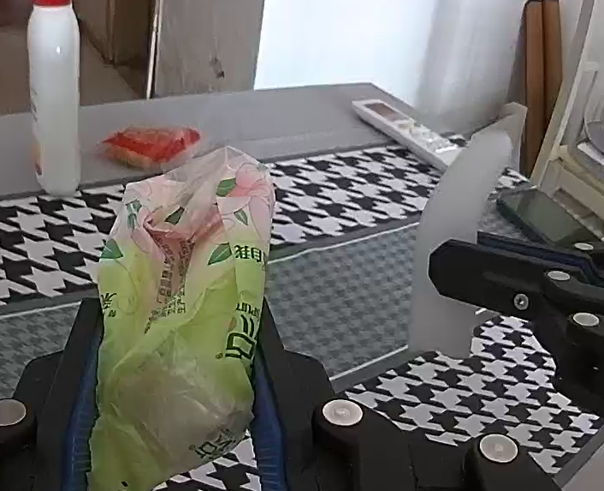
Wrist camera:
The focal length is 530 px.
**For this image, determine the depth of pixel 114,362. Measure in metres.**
0.092 m

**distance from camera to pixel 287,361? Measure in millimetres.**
97 mm

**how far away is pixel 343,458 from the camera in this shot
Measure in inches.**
3.0 in

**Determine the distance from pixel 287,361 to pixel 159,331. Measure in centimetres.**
2.4 cm

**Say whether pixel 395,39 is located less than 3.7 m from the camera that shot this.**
yes

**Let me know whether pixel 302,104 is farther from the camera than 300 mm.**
yes

